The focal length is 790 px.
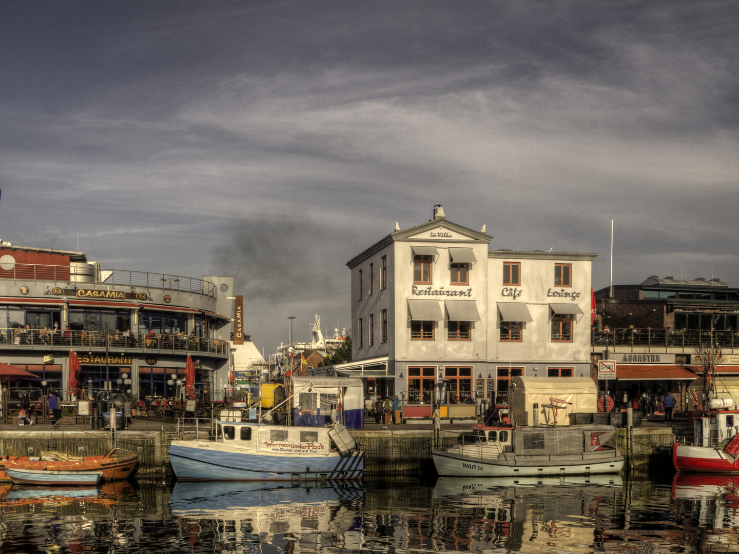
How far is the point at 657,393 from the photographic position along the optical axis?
177ft

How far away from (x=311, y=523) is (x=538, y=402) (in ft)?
53.6

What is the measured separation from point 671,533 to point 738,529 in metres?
2.50

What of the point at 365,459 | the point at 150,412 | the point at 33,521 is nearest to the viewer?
the point at 33,521

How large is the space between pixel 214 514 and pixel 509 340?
26.6 m

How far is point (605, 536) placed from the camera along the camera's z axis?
25397 mm

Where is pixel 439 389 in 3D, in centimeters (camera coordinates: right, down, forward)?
(426, 684, 4817)

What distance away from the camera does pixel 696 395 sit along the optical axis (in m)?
45.2

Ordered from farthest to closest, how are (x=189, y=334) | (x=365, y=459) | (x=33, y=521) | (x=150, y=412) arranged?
(x=189, y=334) → (x=150, y=412) → (x=365, y=459) → (x=33, y=521)

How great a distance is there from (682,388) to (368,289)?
2207 cm

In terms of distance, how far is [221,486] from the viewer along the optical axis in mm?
34365

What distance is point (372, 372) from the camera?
159ft

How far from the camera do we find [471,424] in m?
42.7

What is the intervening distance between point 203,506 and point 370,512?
628 cm

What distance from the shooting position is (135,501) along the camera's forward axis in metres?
30.6

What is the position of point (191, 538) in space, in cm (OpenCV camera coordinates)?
(-545, 804, 2435)

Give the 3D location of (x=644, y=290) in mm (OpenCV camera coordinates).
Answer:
(21275, 1055, 61337)

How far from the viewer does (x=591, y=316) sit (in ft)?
175

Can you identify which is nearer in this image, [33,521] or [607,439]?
[33,521]

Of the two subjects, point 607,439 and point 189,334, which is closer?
point 607,439

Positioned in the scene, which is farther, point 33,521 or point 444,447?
point 444,447

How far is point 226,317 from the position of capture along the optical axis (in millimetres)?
59817

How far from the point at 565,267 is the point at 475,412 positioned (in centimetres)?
1221
